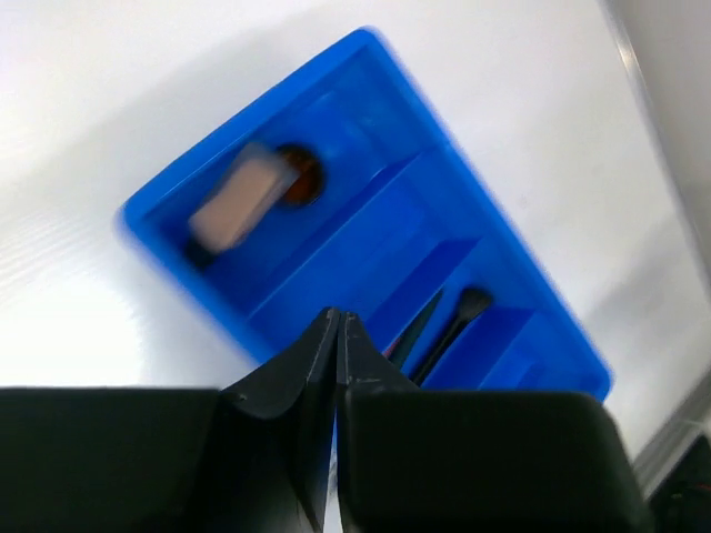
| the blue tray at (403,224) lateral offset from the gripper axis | Right by 0.046 m. |
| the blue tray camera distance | 0.374 m. |
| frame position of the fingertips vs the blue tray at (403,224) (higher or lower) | Lower. |
